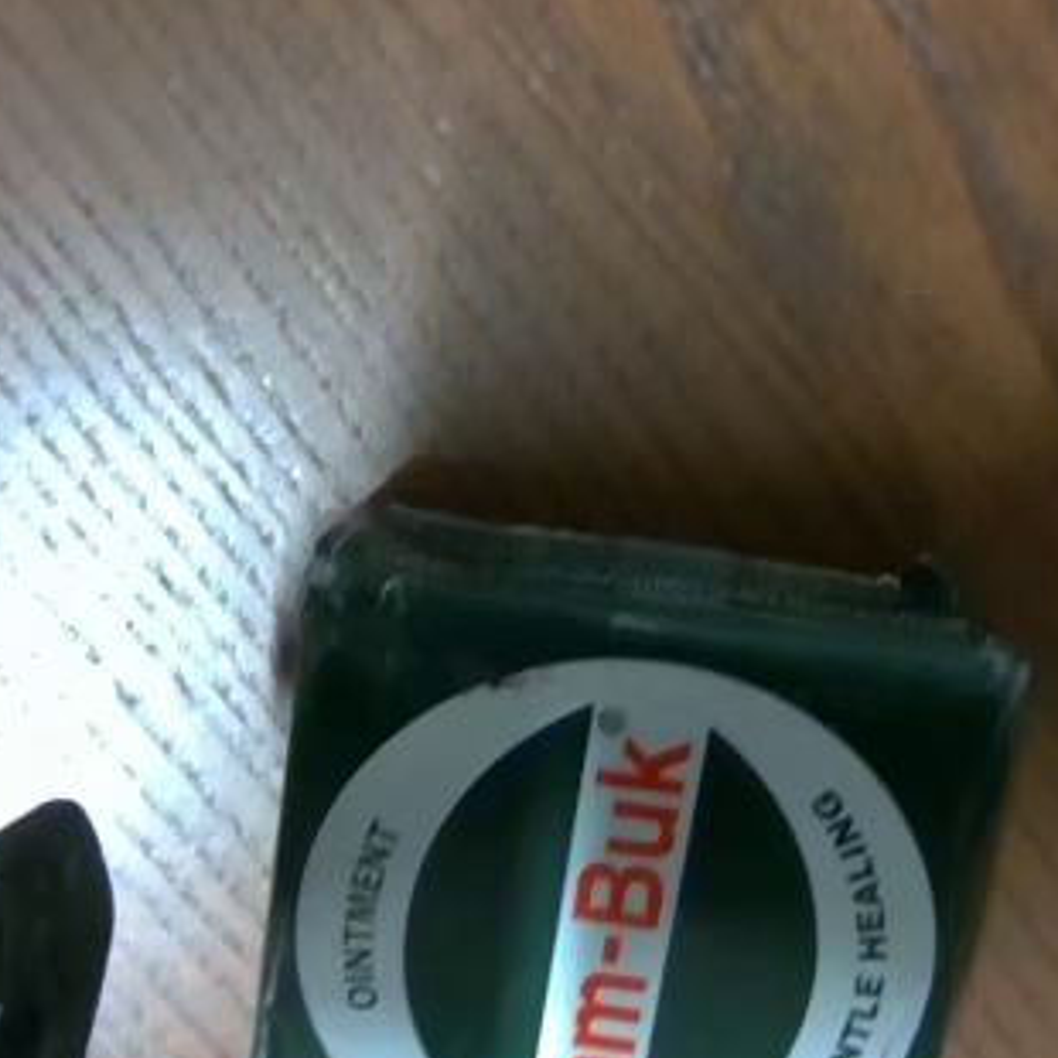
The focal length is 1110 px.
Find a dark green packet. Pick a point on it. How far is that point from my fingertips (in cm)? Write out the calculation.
Where the fingertips would meet: pixel (592, 869), depth ≈ 9.5 cm
Dark green packet: pixel (653, 745), depth ≈ 9.2 cm
Ahead = object depth - fingertip depth = 9.2 - 9.5 = -0.3 cm
Right of the fingertips ≈ 0.5 cm
Down from the fingertips ≈ -1.1 cm
Distance = √(ahead² + right² + down²) = √((-0.3)² + 0.5² + (-1.1)²) = 1.2 cm
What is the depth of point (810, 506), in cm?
11.5
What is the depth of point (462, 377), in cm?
11.2
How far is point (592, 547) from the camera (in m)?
0.107
